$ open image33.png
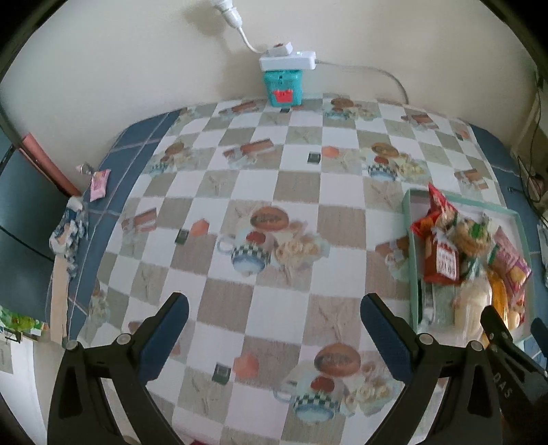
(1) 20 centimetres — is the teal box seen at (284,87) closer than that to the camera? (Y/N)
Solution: N.
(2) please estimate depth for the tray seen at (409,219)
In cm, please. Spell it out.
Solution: Twenty-three centimetres.
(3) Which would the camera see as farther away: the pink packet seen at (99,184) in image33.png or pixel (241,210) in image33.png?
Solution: The pink packet seen at (99,184) in image33.png.
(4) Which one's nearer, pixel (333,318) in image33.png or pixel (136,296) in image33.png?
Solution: Pixel (333,318) in image33.png.
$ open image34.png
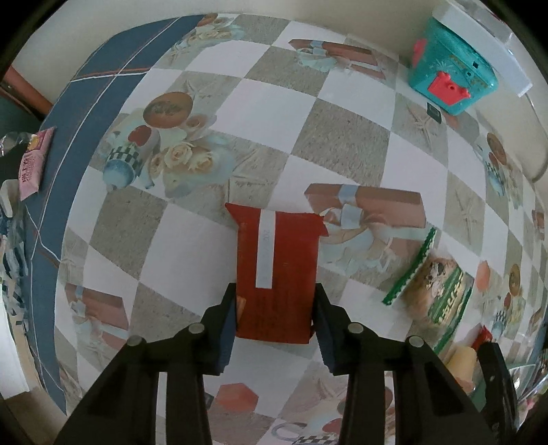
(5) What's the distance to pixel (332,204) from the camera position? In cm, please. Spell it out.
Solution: Thirteen centimetres.
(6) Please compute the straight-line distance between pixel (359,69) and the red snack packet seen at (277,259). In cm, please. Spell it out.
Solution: Twenty centimetres.
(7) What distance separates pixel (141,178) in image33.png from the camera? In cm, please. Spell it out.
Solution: Thirty-eight centimetres.
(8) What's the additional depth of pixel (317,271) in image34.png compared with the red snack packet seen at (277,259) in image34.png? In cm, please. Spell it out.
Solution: Three centimetres.
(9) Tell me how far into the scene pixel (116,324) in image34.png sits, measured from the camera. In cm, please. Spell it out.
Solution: Twelve centimetres.
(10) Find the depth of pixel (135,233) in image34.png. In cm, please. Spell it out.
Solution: Thirteen centimetres.
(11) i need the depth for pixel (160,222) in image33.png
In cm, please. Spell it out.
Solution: Thirty-two centimetres.
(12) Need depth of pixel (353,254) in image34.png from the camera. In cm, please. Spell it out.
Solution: Thirteen centimetres.
